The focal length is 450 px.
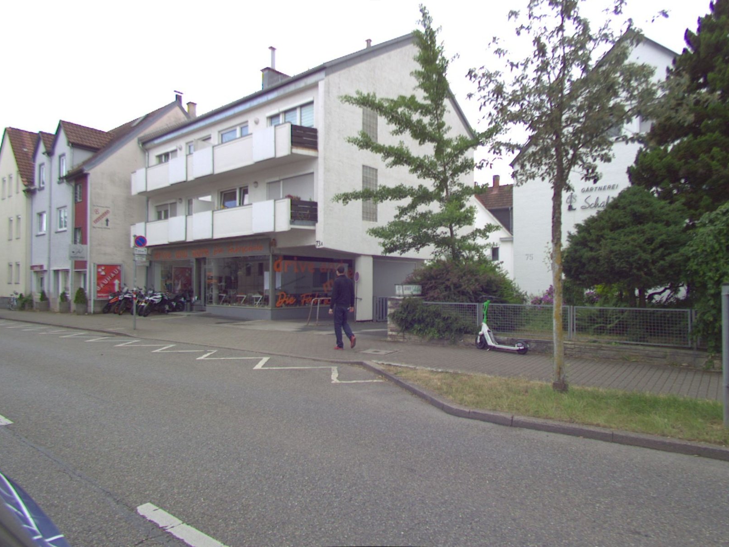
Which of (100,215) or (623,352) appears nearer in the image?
(623,352)

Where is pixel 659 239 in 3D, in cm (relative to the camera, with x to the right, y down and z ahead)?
(518, -58, 780)

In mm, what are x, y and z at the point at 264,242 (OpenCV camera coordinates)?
(-4117, -1260, 18987)

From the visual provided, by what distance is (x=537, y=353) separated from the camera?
9.08m

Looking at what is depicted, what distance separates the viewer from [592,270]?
8.98 meters

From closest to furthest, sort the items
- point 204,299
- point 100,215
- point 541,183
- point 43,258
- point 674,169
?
point 674,169, point 541,183, point 204,299, point 100,215, point 43,258

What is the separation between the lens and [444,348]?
10.0 meters

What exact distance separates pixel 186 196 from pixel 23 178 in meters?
14.9

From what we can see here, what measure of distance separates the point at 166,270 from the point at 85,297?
409 centimetres

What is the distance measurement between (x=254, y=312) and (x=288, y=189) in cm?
528

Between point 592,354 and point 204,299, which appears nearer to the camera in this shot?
point 592,354

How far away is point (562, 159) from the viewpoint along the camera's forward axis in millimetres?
5695

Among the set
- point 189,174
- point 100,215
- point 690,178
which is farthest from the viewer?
point 100,215

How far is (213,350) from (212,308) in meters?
10.8

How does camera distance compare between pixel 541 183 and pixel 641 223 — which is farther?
pixel 541 183

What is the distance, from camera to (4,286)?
32.5 metres

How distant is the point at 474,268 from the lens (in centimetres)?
1192

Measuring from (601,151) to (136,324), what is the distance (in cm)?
1768

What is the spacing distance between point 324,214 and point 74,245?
56.0 feet

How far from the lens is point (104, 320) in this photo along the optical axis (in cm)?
2047

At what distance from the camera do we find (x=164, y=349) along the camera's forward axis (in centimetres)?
1163

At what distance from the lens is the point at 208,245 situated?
21.6 m

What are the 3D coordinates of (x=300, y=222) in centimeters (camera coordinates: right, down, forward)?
(-235, -182, 1674)
